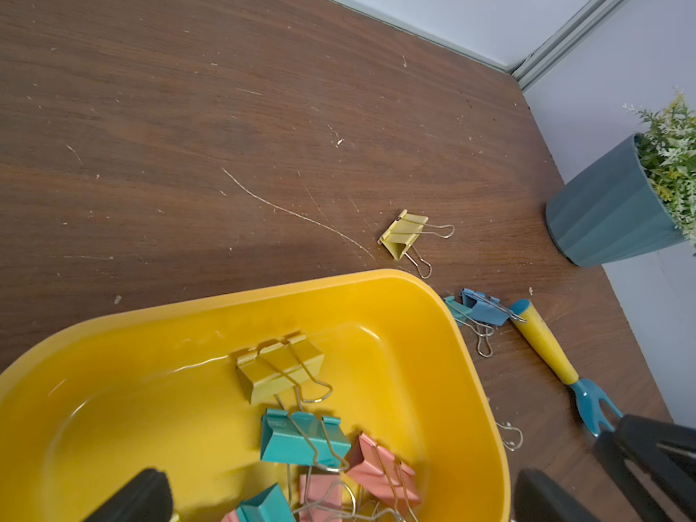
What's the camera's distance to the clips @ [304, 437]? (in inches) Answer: 8.3in
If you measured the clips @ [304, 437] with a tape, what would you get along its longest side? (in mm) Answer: 55mm
